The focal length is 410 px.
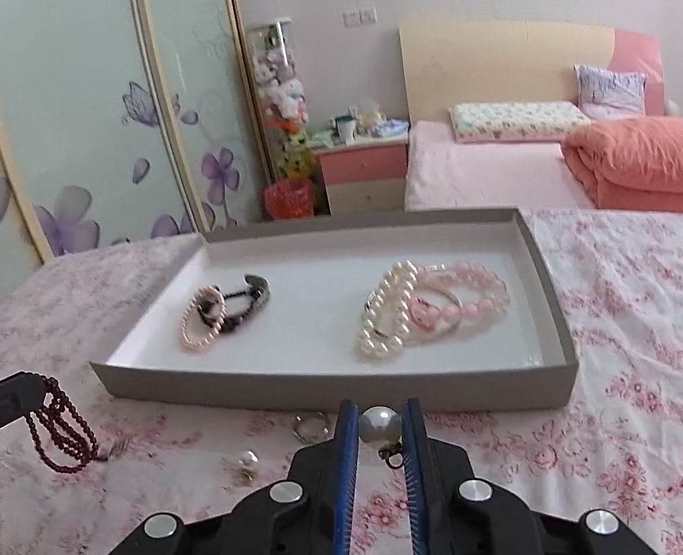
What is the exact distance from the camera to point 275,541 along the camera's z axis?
0.059 metres

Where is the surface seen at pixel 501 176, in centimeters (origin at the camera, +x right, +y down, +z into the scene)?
(55.5, -36.5, 135.1)

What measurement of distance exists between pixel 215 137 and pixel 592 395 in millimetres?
2012

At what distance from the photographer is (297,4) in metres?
1.944

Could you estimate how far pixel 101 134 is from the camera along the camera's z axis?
1.192m

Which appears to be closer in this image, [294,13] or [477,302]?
[477,302]

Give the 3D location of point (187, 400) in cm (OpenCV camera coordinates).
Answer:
(-10.6, 8.1, 25.7)

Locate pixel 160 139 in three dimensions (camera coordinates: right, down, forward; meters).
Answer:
(-0.748, -0.572, 1.512)

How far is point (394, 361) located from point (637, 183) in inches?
42.13

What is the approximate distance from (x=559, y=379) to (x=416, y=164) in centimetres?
149.3

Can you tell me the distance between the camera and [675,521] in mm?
120

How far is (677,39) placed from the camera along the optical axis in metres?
1.504

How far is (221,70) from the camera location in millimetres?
1925

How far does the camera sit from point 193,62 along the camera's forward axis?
1677 millimetres

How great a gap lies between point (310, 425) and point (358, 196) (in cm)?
196.7

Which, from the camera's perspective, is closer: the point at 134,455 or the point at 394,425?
the point at 394,425

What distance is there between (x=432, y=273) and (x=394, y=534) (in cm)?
21.2

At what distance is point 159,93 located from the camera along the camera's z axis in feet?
4.771

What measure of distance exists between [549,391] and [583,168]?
4.323ft

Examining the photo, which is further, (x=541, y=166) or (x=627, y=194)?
(x=541, y=166)

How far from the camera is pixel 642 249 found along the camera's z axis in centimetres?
31.7

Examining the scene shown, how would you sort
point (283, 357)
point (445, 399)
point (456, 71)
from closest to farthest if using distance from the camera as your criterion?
1. point (445, 399)
2. point (283, 357)
3. point (456, 71)

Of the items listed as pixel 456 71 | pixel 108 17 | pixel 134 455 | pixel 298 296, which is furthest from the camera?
pixel 456 71
